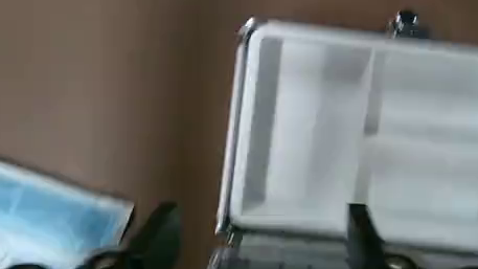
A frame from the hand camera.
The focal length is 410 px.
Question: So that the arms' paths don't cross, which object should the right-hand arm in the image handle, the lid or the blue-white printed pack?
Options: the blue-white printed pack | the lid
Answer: the lid

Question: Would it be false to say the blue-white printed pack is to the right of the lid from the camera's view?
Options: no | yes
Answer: yes

